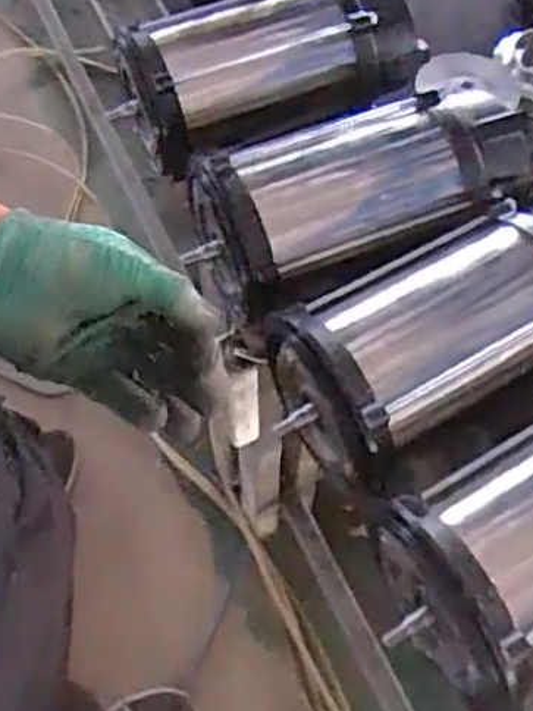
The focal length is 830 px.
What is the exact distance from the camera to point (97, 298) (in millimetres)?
462

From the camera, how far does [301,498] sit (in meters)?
1.278

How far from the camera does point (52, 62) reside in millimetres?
1940

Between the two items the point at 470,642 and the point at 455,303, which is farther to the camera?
the point at 455,303

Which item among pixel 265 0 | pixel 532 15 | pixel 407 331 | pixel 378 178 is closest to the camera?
pixel 407 331

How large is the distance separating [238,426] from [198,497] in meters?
0.548

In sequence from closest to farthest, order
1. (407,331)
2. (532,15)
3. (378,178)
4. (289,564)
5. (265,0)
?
(407,331) → (378,178) → (265,0) → (532,15) → (289,564)

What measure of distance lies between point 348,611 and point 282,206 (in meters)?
0.726

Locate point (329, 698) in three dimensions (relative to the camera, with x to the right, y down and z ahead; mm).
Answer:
(92, 489, 1303)

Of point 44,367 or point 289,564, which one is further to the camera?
point 289,564

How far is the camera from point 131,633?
1.400 m

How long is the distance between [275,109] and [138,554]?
0.944 meters

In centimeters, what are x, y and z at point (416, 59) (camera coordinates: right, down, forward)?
(13.4, -26.6, 71.4)

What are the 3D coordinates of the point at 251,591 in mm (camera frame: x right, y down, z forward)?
(-23, 362, 1387)

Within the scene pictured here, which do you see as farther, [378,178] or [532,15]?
[532,15]

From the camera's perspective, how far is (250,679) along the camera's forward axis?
1.334 meters

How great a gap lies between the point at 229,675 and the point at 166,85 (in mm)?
973

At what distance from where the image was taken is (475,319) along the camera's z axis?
582 mm

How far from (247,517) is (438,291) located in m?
0.856

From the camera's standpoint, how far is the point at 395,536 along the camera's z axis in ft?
1.689

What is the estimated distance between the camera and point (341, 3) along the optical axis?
2.326 ft

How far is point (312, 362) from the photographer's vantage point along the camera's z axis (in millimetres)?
545

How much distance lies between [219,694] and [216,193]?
952 mm
